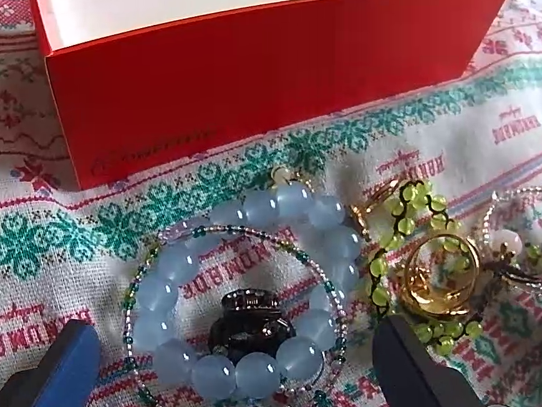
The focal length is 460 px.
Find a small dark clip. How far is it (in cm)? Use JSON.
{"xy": [249, 329], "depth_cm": 11.9}
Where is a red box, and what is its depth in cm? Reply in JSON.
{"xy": [271, 26], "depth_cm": 12.0}
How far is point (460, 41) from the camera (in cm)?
16.9
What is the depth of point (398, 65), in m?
0.162
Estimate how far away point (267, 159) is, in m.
0.154
